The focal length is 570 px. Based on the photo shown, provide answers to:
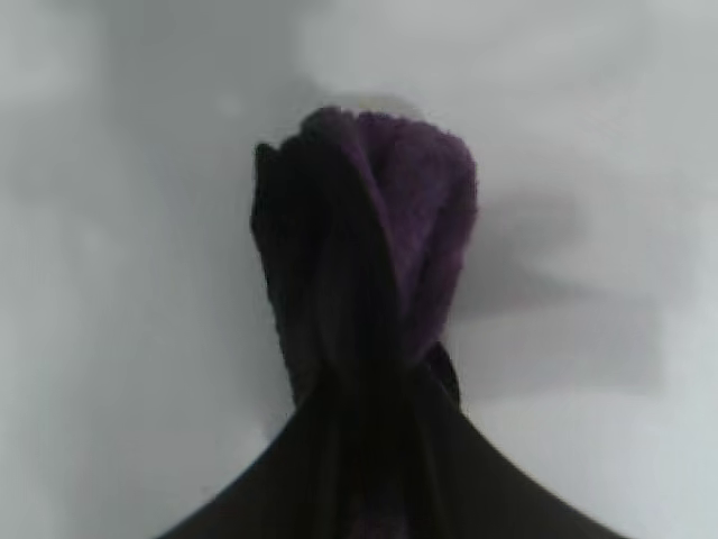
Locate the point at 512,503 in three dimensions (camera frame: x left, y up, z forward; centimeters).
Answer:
(-1.8, -3.0, 6.9)

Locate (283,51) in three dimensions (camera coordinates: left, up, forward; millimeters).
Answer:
(20, 52, 145)

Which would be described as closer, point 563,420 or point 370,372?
point 370,372

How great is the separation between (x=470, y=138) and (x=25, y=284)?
0.133 m

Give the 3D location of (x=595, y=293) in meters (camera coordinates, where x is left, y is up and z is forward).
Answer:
(-0.056, -0.009, 0.139)

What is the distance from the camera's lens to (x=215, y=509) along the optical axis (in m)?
0.069

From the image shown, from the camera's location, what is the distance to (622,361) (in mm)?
139

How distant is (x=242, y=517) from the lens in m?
0.067

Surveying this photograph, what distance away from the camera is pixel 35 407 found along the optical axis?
17.4 centimetres

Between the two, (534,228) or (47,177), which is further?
(47,177)

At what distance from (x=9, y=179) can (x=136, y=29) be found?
0.057m

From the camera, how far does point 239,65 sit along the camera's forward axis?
148 millimetres

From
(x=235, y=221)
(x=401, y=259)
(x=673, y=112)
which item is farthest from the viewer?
(x=235, y=221)

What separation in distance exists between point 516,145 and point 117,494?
0.150 meters

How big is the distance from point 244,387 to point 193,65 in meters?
0.087

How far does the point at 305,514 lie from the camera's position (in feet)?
0.220

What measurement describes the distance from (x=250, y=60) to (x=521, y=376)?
105 mm

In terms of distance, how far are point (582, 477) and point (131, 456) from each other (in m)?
0.125

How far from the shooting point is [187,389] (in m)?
0.163

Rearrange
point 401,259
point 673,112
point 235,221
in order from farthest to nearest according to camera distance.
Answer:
point 235,221 → point 673,112 → point 401,259

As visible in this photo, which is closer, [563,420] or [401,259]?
[401,259]

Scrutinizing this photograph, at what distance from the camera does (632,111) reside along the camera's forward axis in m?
0.133

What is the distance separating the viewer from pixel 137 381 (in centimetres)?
16.6
